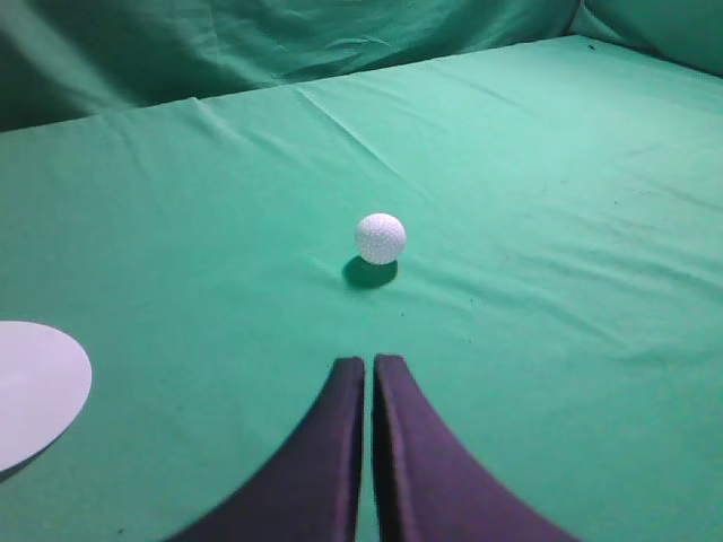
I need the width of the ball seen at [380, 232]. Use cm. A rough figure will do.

Around 4 centimeters, I'd say.

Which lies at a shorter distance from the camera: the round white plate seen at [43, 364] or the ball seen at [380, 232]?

The round white plate.

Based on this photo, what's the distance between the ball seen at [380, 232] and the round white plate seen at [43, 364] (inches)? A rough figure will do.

Close to 9 inches.

